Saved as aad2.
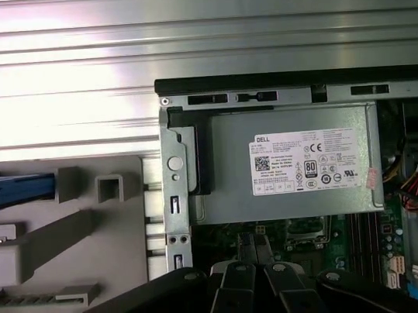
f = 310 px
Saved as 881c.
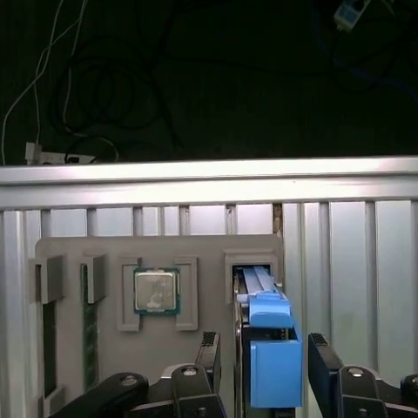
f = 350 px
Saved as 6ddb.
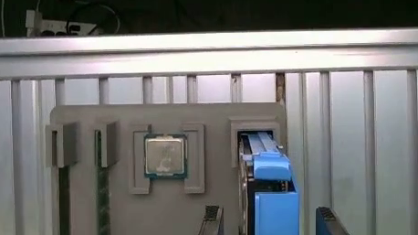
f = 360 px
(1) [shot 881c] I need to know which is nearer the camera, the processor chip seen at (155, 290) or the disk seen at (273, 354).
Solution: The disk, by the look of it.
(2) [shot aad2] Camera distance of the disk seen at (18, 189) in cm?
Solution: Roughly 27.2 centimeters from the viewpoint.
